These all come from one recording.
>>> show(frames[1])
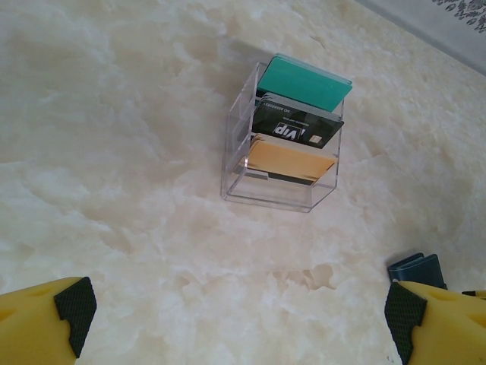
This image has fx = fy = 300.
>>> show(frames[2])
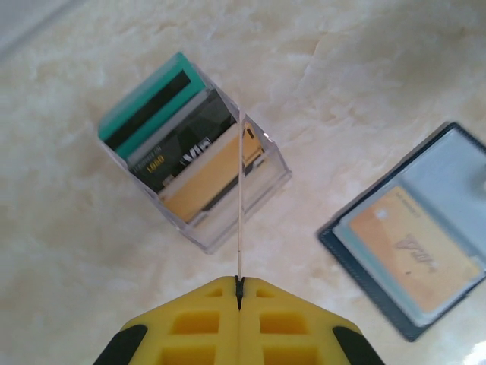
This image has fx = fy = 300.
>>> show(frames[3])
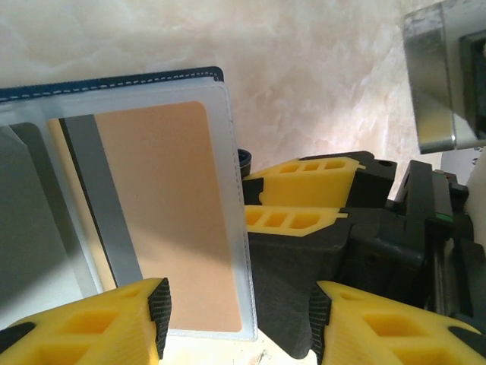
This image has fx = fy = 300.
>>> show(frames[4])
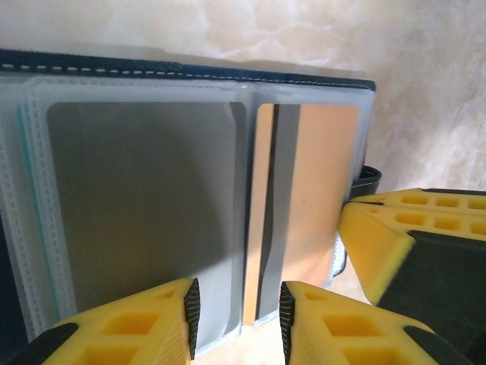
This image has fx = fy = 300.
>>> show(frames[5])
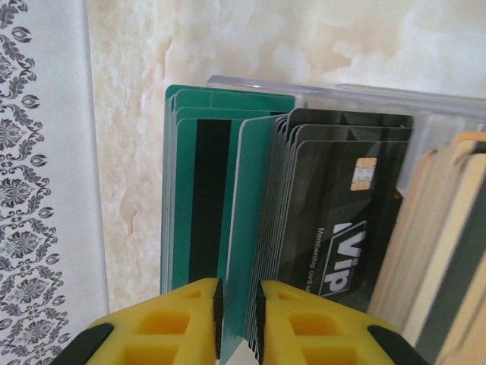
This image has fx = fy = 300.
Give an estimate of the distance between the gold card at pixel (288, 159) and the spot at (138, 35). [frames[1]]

7.6 inches

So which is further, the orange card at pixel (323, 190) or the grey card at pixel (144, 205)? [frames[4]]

the orange card

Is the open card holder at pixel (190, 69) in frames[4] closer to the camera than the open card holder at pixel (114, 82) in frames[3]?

yes

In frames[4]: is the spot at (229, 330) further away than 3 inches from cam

yes

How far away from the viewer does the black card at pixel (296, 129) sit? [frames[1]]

11.4 inches

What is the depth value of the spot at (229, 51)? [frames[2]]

12.8 inches

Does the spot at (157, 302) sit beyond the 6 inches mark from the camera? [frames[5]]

no

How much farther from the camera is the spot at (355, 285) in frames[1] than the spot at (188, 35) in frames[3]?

8.1 inches

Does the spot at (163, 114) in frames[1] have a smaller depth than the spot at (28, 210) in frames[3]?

no

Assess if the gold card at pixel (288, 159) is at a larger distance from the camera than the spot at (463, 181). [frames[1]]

no

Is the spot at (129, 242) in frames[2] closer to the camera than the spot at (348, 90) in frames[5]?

no

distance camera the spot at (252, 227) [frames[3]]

4.5 inches

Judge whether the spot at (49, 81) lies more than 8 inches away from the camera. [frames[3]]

no

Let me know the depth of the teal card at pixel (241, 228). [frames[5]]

3.5 inches

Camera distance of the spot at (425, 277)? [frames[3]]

3.6 inches

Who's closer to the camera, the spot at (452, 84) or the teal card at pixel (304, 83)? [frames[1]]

the teal card at pixel (304, 83)

